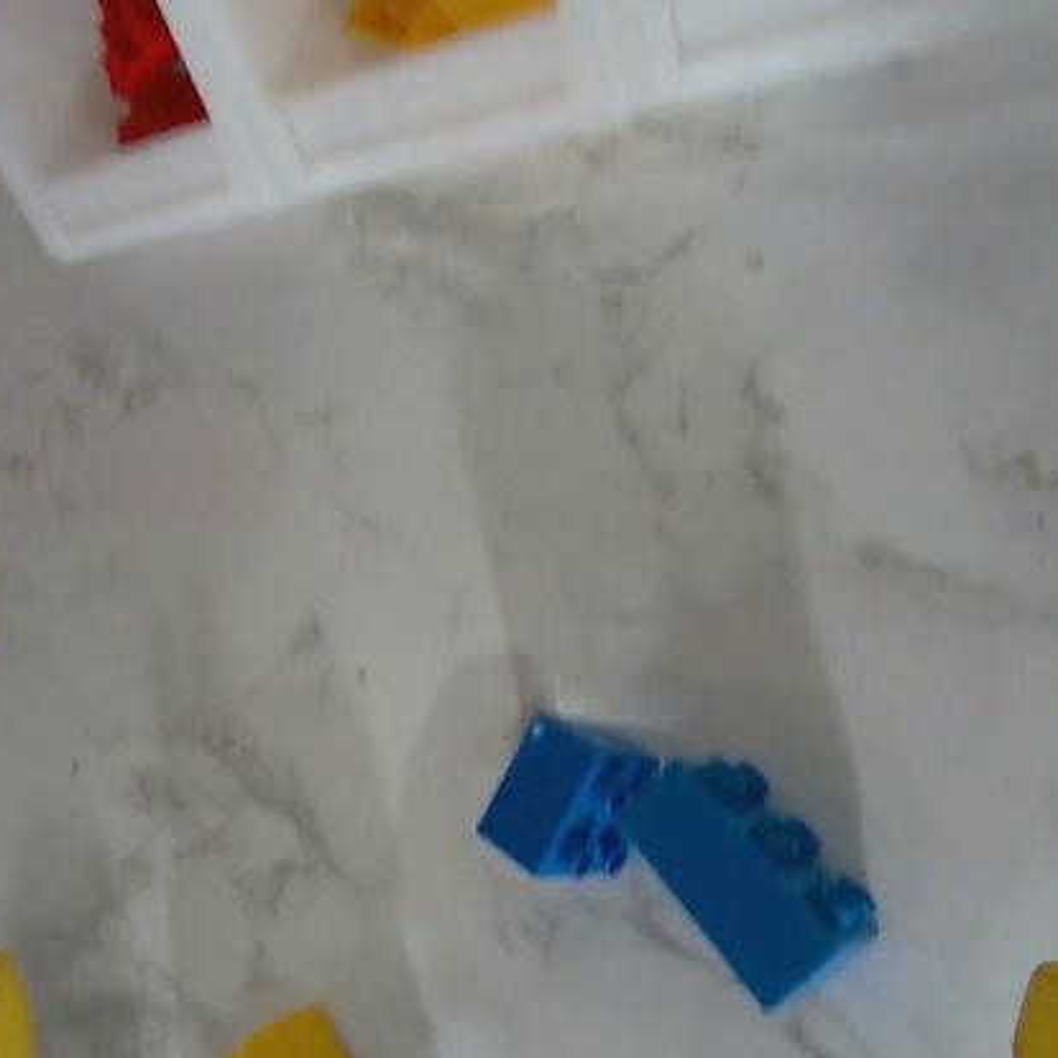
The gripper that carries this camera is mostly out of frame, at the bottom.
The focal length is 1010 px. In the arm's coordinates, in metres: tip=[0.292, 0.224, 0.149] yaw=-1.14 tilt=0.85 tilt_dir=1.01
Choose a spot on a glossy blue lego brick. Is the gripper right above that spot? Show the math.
Glossy blue lego brick: pixel (737, 862)
Where the gripper would land: (849, 947)
Error right in the picture ~ -0.019 m
Error up in the picture ~ 0.016 m
Picture right, in the arm's axes = (cos(yaw), sin(yaw)) = (cos(-1.14), sin(-1.14)) = (0.418, -0.909)
Picture up, in the arm's axes = (-sin(yaw), cos(yaw)) = (0.909, 0.418)
Move = error right * picture right + error up * picture up = -0.019 * (0.418, -0.909) + 0.016 * (0.909, 0.418) = (0.007, 0.024) m
Goal = tip + move = (0.292, 0.224) + (0.007, 0.024) = (0.299, 0.248) m
Distance to move = sqrt(0.007**2 + 0.024**2) = 0.025 m
Lined up (within 0.02 m)? 0.025 >= 0.02, so no
